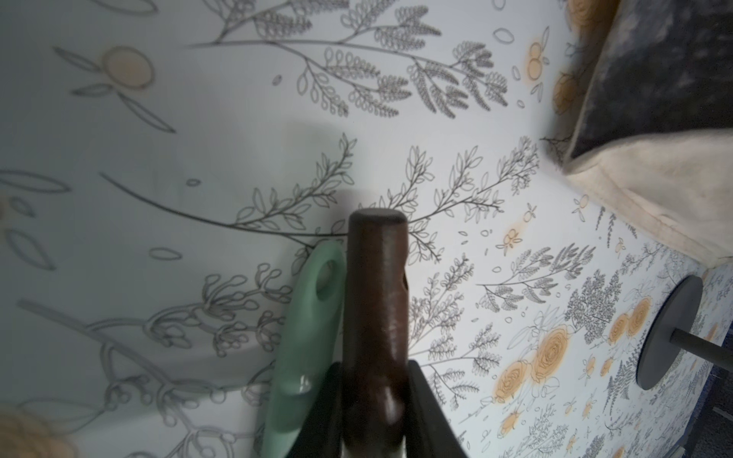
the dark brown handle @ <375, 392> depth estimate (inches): 3
